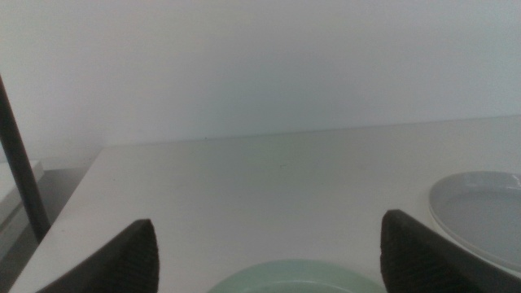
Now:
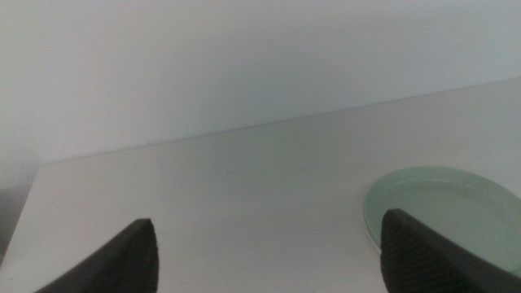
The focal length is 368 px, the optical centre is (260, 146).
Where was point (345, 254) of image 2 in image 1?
hidden
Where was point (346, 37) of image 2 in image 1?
[411, 45]
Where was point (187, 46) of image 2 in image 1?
[254, 42]
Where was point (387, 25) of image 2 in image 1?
[454, 36]
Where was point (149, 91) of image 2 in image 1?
[213, 83]
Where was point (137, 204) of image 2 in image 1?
[190, 183]
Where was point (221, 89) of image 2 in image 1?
[281, 88]
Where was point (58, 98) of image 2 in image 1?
[130, 82]
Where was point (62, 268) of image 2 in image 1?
[112, 226]
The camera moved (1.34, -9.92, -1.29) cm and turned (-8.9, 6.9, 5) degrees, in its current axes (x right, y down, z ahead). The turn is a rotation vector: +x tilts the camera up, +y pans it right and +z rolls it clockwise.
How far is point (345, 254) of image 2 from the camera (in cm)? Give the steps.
In image 1: hidden, so can't triangulate
Depth ≈ 42.9 cm
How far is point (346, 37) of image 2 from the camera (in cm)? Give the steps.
In image 1: (411, 45)
Lens distortion: small
Without the rotation = (411, 45) rotated by (8.9, -6.9, -5) degrees = (357, -26)
Shift in y = -26 − 37 = -63 px
Pixels from centre = -26 − 146 = -172 px
Depth = (focal length × move down − pixels from centre × move ahead) ÷ shift = (368 × (-9.92) − (-172) × (-1.29)) ÷ (-63) = (-3650.56 − 221.88) ÷ (-63) = -3872.44 ÷ (-63) = 61.5 cm
